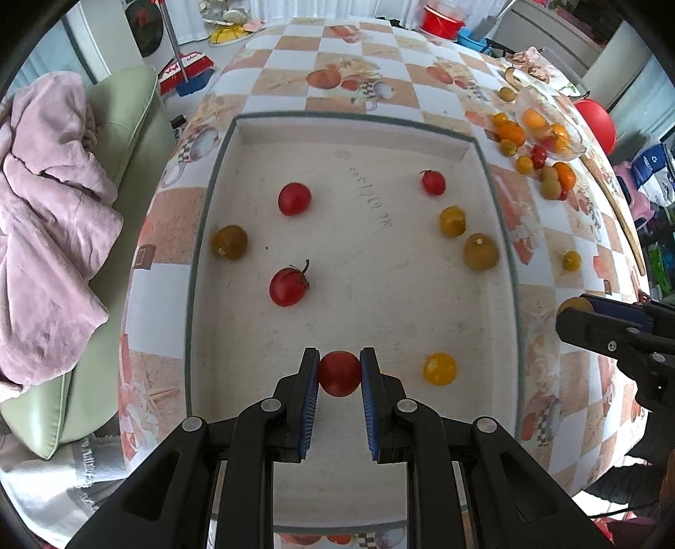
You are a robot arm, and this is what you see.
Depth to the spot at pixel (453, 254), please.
Estimated at 18.6 cm.
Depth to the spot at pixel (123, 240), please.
Estimated at 42.7 cm.
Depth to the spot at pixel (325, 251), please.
Estimated at 17.6 cm.
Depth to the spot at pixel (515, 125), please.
Estimated at 20.9 cm.
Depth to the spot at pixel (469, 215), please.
Estimated at 19.7 cm.
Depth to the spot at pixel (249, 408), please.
Estimated at 7.6 cm.
